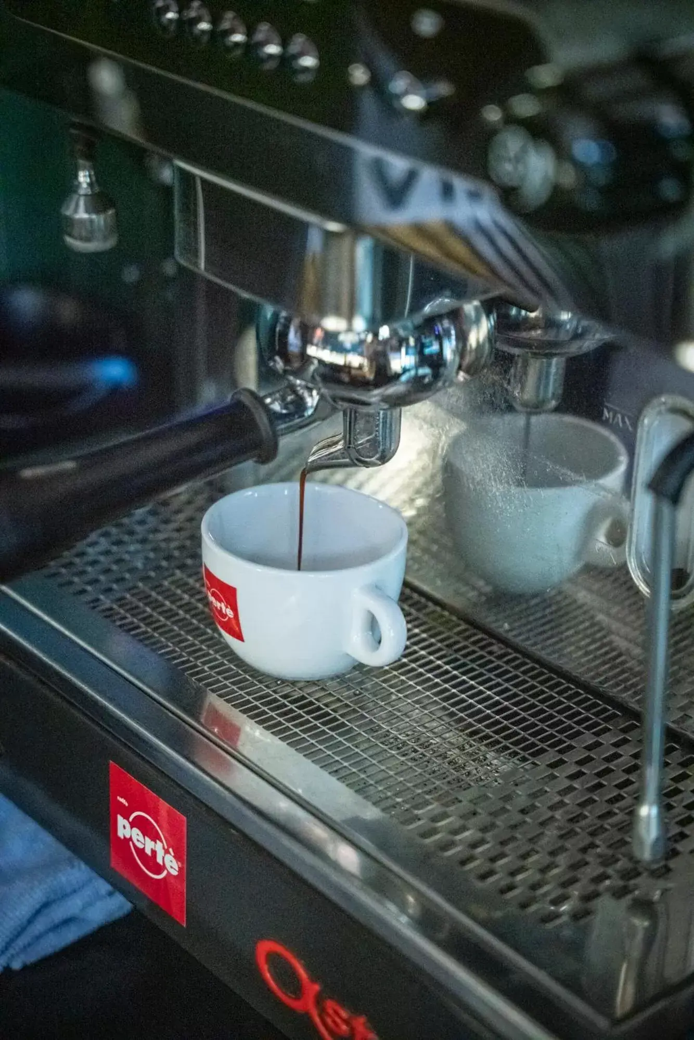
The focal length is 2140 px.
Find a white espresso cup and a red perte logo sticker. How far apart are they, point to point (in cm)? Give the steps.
White espresso cup: pixel (314, 593), depth ≈ 82.1 cm
Red perte logo sticker: pixel (149, 842), depth ≈ 82.3 cm
Offset in the image plane ≈ 11.5 cm
Depth offset = 82.3 - 82.1 = 0.2 cm
Straight-line distance = sqrt(offset in the image plane^2 + depth offset^2) = sqrt(11.5^2 + 0.2^2) = 11.5 cm
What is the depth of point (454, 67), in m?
0.625
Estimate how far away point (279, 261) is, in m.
0.708
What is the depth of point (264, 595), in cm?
82.5
